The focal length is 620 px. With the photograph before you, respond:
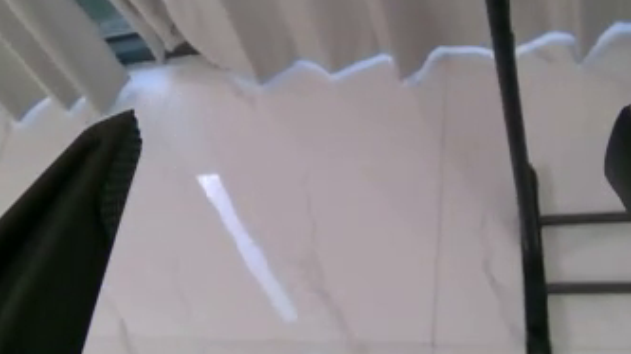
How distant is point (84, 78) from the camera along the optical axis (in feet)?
5.77

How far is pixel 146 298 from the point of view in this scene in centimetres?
137.7

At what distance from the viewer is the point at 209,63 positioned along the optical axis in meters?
1.83

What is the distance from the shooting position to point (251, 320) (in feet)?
4.14

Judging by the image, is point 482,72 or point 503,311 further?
point 482,72

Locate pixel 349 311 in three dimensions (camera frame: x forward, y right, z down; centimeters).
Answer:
(120.8, 6.8, 25.8)

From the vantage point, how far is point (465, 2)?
4.732 ft

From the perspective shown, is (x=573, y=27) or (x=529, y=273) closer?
(x=529, y=273)

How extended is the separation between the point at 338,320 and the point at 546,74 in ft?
2.46

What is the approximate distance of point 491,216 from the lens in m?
1.24

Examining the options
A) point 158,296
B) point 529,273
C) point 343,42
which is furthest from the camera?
point 343,42

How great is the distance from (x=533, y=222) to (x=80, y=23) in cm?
129.9

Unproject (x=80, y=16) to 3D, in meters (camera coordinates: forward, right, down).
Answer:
(1.688, -0.643, -0.444)

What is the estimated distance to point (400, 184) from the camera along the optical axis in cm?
136.1

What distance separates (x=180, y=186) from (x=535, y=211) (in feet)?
2.79

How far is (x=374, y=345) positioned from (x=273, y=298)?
0.24 m

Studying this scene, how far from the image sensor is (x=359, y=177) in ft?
4.62

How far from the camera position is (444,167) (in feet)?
4.45

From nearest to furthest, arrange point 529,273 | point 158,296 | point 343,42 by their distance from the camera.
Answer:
point 529,273 < point 158,296 < point 343,42

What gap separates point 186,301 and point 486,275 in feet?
2.05

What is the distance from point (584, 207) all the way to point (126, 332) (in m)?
0.97

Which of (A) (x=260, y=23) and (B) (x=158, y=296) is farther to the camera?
(A) (x=260, y=23)

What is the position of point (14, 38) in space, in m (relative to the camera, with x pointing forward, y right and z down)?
(1.682, -0.822, -0.379)
